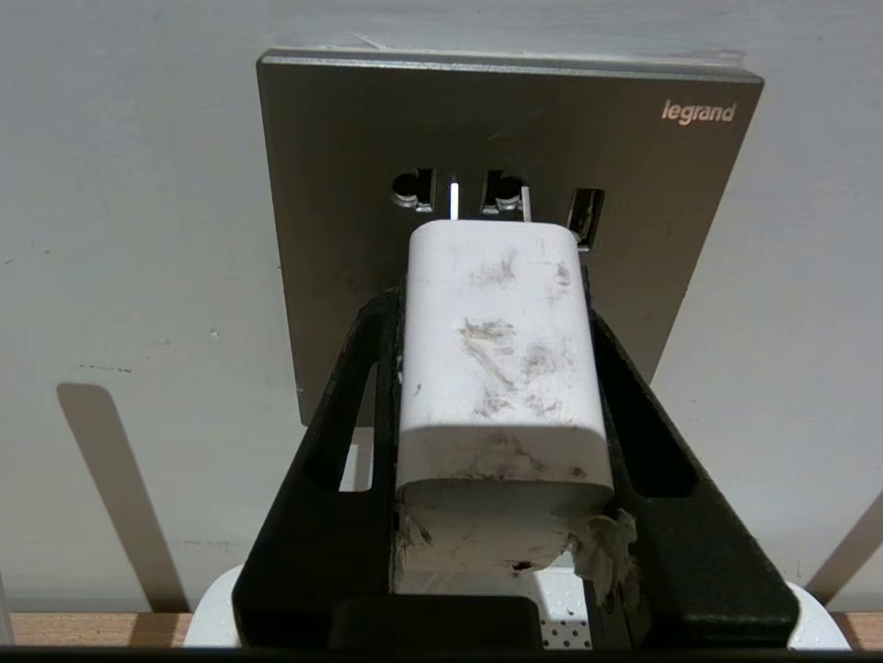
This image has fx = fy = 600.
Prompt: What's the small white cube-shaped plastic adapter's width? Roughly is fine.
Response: 3 cm

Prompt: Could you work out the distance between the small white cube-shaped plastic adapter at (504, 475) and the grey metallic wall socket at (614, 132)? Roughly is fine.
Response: 7 cm

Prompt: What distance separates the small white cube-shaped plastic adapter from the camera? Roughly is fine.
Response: 8 cm

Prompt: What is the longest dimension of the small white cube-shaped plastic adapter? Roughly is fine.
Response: 6 cm

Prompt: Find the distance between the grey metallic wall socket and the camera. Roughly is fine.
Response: 11 cm

